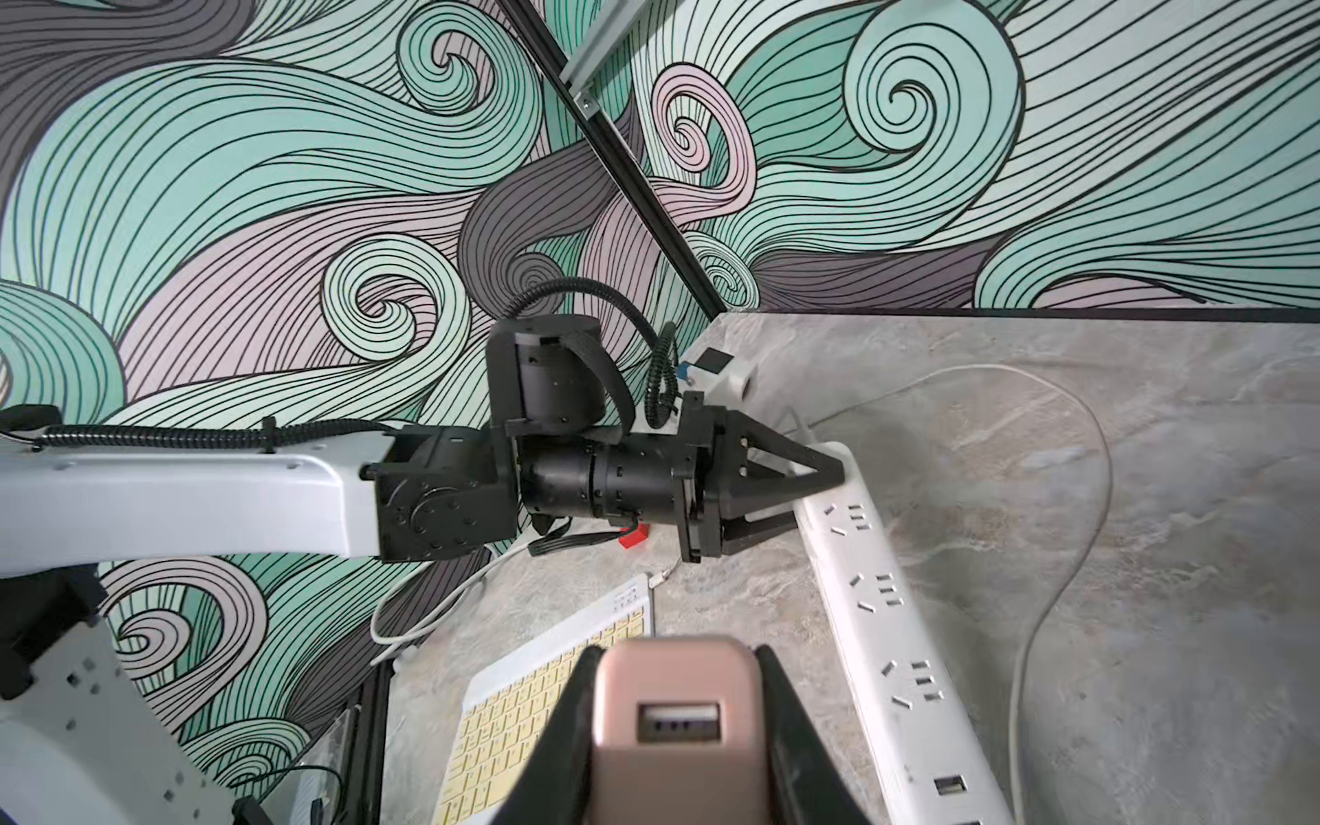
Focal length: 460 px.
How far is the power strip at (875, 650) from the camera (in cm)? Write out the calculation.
Physical span ≈ 4.2 cm
Edges: (843, 665), (926, 628)
Span in pixels = √((926 − 843)² + (665 − 628)²) = 91 px
Distance from the camera = focal length × physical span / span in pixels = 460 × 4.2 / 91 = 21.2 cm
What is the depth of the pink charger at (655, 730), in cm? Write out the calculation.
Physical span ≈ 2.7 cm
Edges: (592, 730), (764, 730)
Span in pixels = 764 − 592 = 172 px
Distance from the camera = focal length × physical span / span in pixels = 460 × 2.7 / 172 = 7.2 cm
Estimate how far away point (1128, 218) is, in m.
0.327
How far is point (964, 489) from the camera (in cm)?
31.3
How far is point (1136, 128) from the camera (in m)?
0.296
